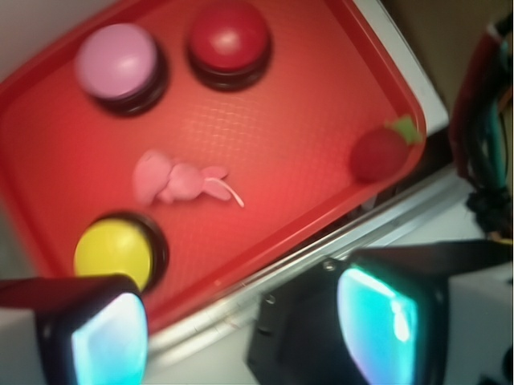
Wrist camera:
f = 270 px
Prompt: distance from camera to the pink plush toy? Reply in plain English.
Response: It's 23 cm away.

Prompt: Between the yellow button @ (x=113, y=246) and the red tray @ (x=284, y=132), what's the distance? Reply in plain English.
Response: It comes to 19 cm.

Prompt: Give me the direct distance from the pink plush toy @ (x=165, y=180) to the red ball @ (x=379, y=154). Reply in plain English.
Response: Best guess: 19 cm.

